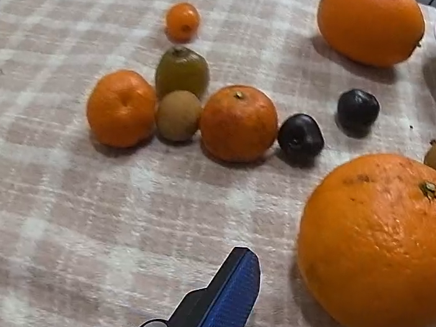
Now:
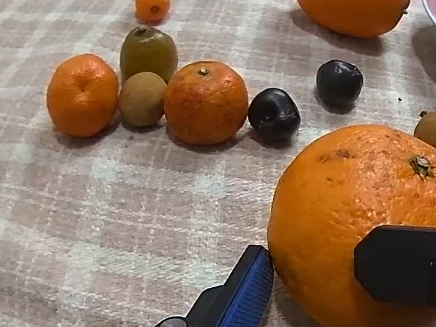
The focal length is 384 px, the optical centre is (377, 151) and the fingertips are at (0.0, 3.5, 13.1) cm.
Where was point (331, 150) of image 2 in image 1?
[354, 174]
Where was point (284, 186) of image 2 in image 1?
[311, 204]
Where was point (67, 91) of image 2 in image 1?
[109, 105]
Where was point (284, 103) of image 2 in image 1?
[311, 128]
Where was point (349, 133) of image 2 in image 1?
[369, 160]
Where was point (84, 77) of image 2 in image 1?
[126, 92]
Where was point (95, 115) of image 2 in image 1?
[134, 129]
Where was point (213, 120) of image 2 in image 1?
[248, 141]
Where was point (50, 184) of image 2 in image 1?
[89, 189]
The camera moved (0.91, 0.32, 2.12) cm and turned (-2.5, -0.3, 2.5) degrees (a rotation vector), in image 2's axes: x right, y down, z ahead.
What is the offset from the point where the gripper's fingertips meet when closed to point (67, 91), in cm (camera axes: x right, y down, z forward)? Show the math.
Same point in image 1: (109, 105)
Lens distortion: too large to triangulate
Estimated depth ~ 12.1 cm
Right of the camera ~ -13.1 cm
Down from the camera ~ -2.5 cm
From the fingertips = (right, down, depth) - fingertips = (-13.1, -2.5, 12.1) - (0.0, 3.5, 13.1) = (-13.1, -6.0, -1.0) cm
Would the fingertips close on that exact spot? no
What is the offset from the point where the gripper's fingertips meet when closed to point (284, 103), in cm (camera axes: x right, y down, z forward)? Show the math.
Same point in image 1: (311, 128)
Lens distortion: small
With the camera's turn undone = (311, 128) rotated by (2.5, 0.3, -2.5) degrees = (312, 114)
Disparity in x = 312 - 284 = 28 px
Pixels from centre = 312 - 377 = -65 px
Depth = (focal length * move right - pixels from centre * move ahead) / disparity = (384 * 0.91 - (-65) * 2.12) / 28 = (349.44 - (-137.8)) / 28 = 487.24 / 28 = 17.4 cm
Right of the camera ~ -4.3 cm
Down from the camera ~ -2.3 cm
From the fingertips = (right, down, depth) - fingertips = (-4.3, -2.3, 17.4) - (0.0, 3.5, 13.1) = (-4.3, -5.8, 4.3) cm
Would the fingertips close on that exact spot? no
